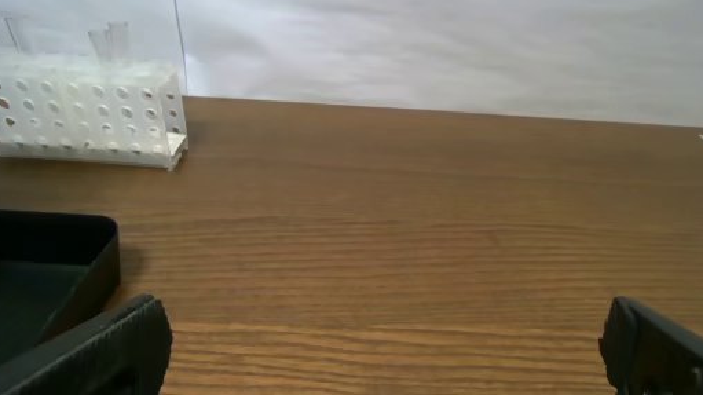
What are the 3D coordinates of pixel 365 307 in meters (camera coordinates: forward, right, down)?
(0.332, 0.011, 0.080)

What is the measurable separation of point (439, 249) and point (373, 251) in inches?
2.29

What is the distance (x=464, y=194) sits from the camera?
463 mm

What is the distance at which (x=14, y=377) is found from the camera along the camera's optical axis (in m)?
0.068

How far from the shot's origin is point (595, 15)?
56.1cm

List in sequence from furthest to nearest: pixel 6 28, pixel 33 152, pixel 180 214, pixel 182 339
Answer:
pixel 6 28
pixel 33 152
pixel 180 214
pixel 182 339

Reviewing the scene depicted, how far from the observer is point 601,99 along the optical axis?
62.8 cm

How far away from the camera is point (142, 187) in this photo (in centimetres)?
44.0

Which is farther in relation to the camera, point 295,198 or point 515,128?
point 515,128

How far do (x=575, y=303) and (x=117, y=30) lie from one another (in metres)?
0.589

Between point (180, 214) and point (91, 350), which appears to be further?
point (180, 214)

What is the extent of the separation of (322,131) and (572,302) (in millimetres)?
344

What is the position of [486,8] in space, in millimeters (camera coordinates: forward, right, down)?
(558, 173, -242)

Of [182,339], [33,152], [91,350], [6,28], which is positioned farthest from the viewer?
[6,28]

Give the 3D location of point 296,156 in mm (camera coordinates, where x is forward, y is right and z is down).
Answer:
(507, -60, -46)

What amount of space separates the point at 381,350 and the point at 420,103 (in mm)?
414

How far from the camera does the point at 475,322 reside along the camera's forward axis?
323 millimetres

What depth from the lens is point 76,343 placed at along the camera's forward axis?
81 millimetres

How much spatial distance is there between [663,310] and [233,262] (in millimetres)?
344

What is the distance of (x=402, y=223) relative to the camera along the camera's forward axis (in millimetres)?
417

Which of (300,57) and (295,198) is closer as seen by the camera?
(295,198)

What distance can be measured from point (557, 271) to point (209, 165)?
1.158 feet

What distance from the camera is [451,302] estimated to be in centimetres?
34.0
